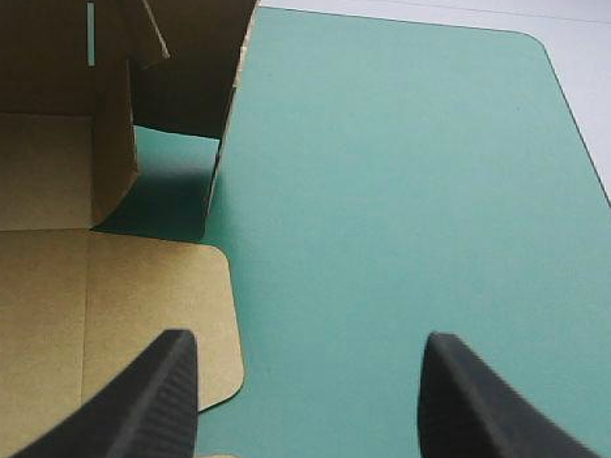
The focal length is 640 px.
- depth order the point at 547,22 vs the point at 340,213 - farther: point at 547,22
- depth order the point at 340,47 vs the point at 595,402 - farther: point at 340,47
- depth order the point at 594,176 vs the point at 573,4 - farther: point at 573,4
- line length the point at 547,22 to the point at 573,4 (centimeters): 18
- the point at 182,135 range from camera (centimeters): 57
